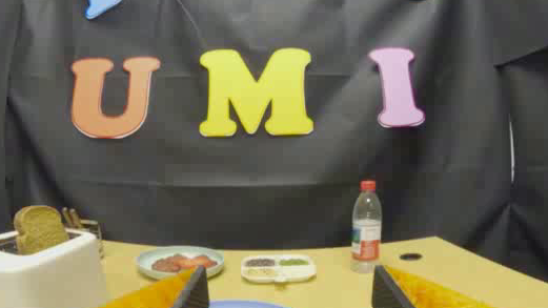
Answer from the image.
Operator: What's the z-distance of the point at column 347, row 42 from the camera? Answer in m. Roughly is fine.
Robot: 1.07 meters.
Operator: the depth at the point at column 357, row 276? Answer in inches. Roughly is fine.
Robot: 26 inches.
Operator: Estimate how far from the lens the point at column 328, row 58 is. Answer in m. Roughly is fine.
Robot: 1.07 meters.
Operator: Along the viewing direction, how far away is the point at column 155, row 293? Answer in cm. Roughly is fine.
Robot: 12 centimeters.
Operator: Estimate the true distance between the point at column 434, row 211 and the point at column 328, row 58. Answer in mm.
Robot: 703 millimeters.
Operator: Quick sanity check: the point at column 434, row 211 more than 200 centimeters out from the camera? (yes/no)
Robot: No.
